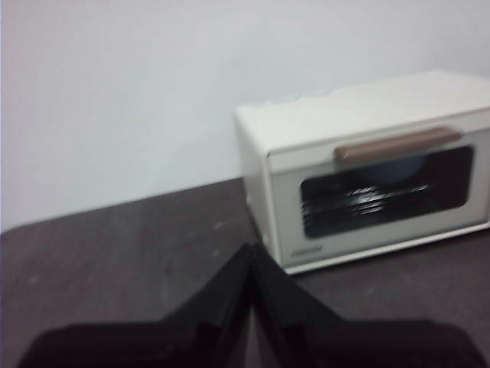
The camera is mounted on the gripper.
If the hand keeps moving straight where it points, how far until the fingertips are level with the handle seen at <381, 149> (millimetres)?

I'd say 238 mm.

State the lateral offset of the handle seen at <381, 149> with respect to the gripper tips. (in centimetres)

About 14 cm right, I think.

